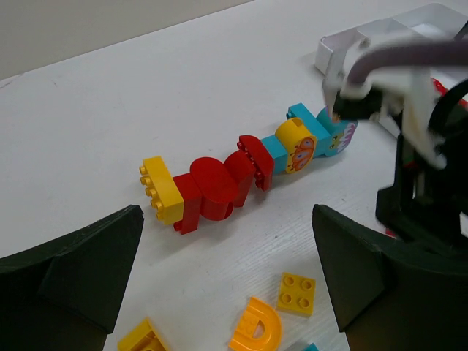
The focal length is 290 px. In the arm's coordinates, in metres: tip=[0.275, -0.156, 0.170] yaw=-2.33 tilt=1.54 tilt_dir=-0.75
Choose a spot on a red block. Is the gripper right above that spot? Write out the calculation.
Red block: pixel (238, 164)
Going straight down, the gripper lands at: (237, 295)
Error right in the image ≈ 0.003 m
Error up in the image ≈ 0.115 m
Image right, in the arm's axes = (cos(yaw), sin(yaw)) = (cos(-2.33), sin(-2.33)) = (-0.688, -0.725)
Image up, in the arm's axes = (-sin(yaw), cos(yaw)) = (0.725, -0.688)
Move = error right × image right + error up × image up = 0.003 × (-0.688, -0.725) + 0.115 × (0.725, -0.688) = (0.081, -0.081) m
Target = tip + move = (0.275, -0.156) + (0.081, -0.081) = (0.356, -0.237) m
Distance to move = √(0.081² + (-0.081)²) = 0.115 m
Lined up (within 0.02 m)? 0.115 ≥ 0.02, so no
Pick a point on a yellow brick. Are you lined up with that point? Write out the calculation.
Yellow brick: pixel (296, 288)
Going straight down, the gripper lands at: (237, 295)
Error right in the image ≈ 0.055 m
Error up in the image ≈ 0.001 m
Image right, in the arm's axes = (cos(yaw), sin(yaw)) = (cos(-2.33), sin(-2.33)) = (-0.688, -0.725)
Image up, in the arm's axes = (-sin(yaw), cos(yaw)) = (0.725, -0.688)
Move = error right × image right + error up × image up = 0.055 × (-0.688, -0.725) + 0.001 × (0.725, -0.688) = (-0.037, -0.041) m
Target = tip + move = (0.275, -0.156) + (-0.037, -0.041) = (0.238, -0.197) m
Distance to move = √((-0.037)² + (-0.041)²) = 0.055 m
Lined up (within 0.02 m)? 0.055 ≥ 0.02, so no
